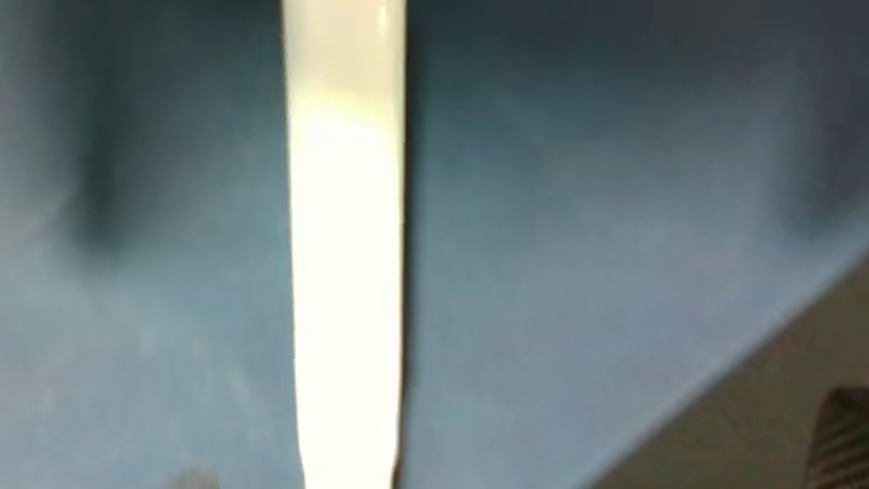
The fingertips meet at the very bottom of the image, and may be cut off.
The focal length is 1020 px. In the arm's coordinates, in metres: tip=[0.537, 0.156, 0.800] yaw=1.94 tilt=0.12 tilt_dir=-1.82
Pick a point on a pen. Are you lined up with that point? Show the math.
Pen: at (345, 242)
Spot straight below the gripper: (379, 356)
Gap right in the picture ≈ -0.004 m
Gap up in the picture ≈ 0.019 m
Picture right, in the arm's axes = (cos(yaw), sin(yaw)) = (cos(1.94), sin(1.94)) = (-0.361, 0.933)
Picture up, in the arm's axes = (-sin(yaw), cos(yaw)) = (-0.933, -0.361)
Move = gap right * picture right + gap up * picture up = -0.004 * (-0.361, 0.933) + 0.019 * (-0.933, -0.361) = (-0.016, -0.011) m
Goal = tip + move = (0.537, 0.156) + (-0.016, -0.011) = (0.521, 0.145) m
Distance to move = sqrt((-0.016)^2 + (-0.011)^2) = 0.019 m
Lined up (within 0.02 m)? 0.019 < 0.02, so yes
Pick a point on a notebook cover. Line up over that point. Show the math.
Notebook cover: at (43, 156)
Spot straight below the gripper: (379, 356)
Gap right in the picture ≈ -0.049 m
Gap up in the picture ≈ 0.031 m
Picture right, in the arm's axes = (cos(yaw), sin(yaw)) = (cos(1.94), sin(1.94)) = (-0.361, 0.933)
Picture up, in the arm's axes = (-sin(yaw), cos(yaw)) = (-0.933, -0.361)
Move = gap right * picture right + gap up * picture up = -0.049 * (-0.361, 0.933) + 0.031 * (-0.933, -0.361) = (-0.011, -0.057) m
Goal = tip + move = (0.537, 0.156) + (-0.011, -0.057) = (0.526, 0.099) m
Distance to move = sqrt((-0.011)^2 + (-0.057)^2) = 0.058 m
Lined up to begin with (within 0.02 m)? 0.058 >= 0.02, so no
